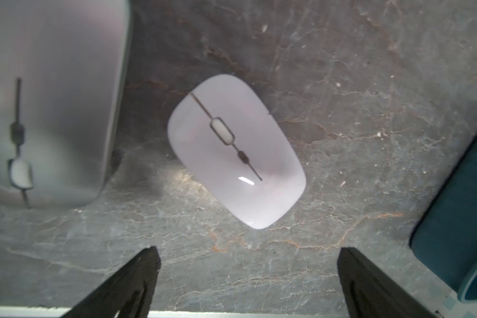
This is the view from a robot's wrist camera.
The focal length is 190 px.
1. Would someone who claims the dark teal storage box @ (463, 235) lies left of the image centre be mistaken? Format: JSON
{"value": "yes"}
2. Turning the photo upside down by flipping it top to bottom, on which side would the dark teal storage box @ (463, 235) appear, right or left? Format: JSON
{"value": "right"}
